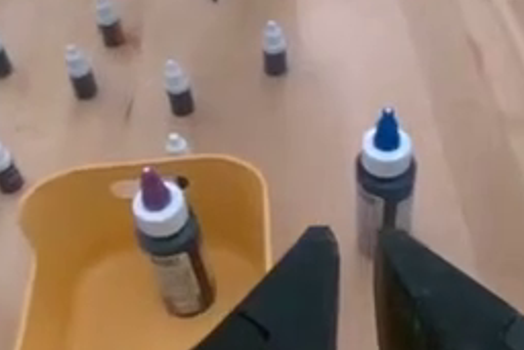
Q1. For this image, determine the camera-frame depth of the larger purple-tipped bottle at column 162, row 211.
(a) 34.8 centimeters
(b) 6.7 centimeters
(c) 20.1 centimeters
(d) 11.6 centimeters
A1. (a) 34.8 centimeters

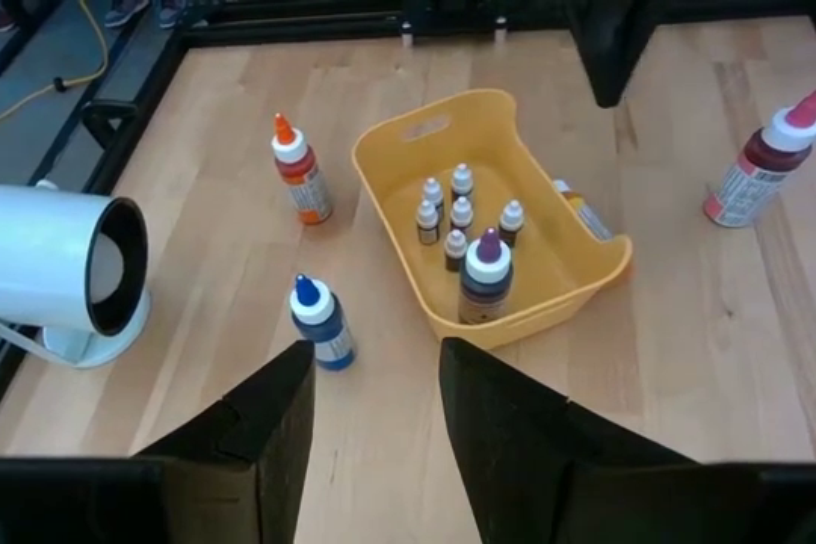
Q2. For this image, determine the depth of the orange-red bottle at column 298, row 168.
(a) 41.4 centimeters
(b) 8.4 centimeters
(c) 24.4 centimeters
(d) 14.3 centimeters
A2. (a) 41.4 centimeters

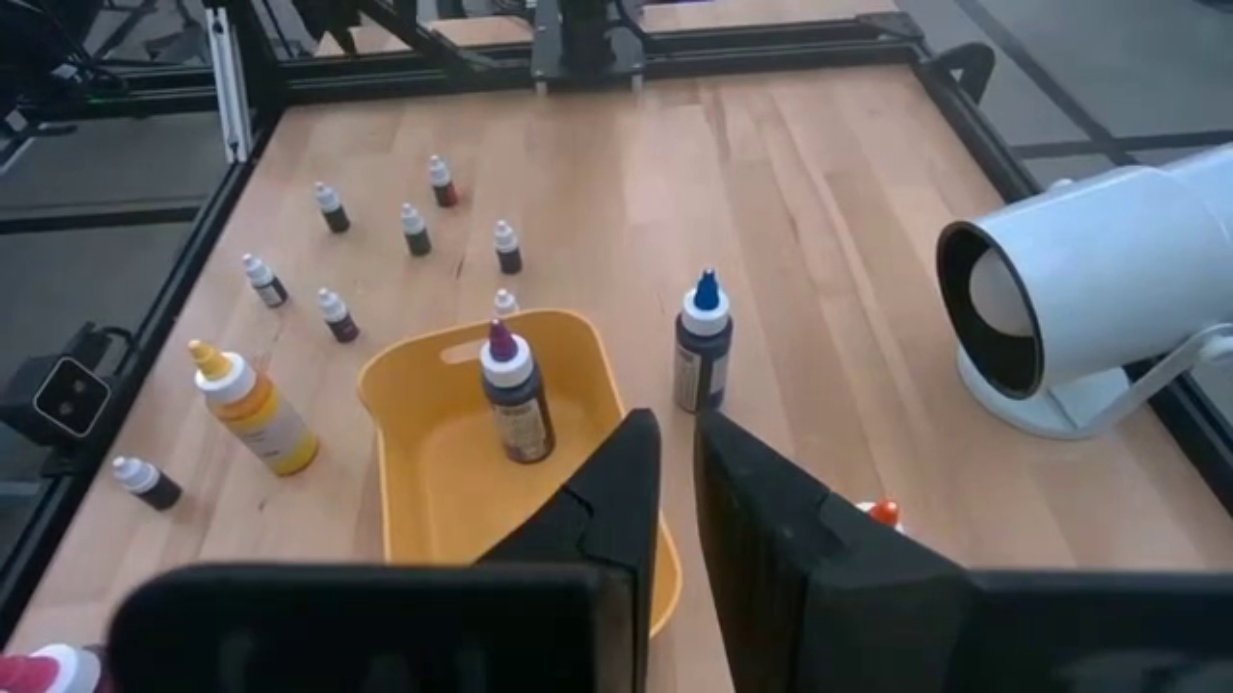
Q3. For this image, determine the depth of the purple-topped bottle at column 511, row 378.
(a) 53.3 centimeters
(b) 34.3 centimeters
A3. (b) 34.3 centimeters

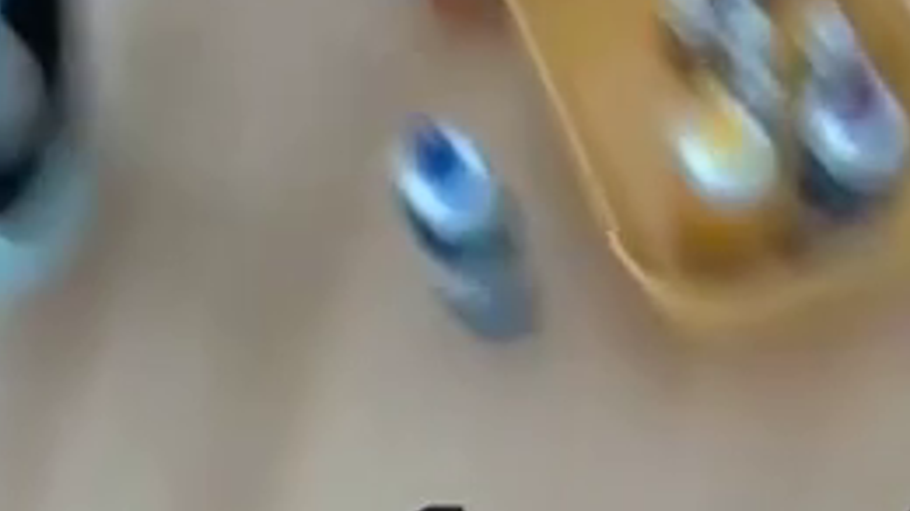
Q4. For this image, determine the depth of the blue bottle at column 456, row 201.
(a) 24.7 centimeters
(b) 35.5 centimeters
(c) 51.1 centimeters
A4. (b) 35.5 centimeters

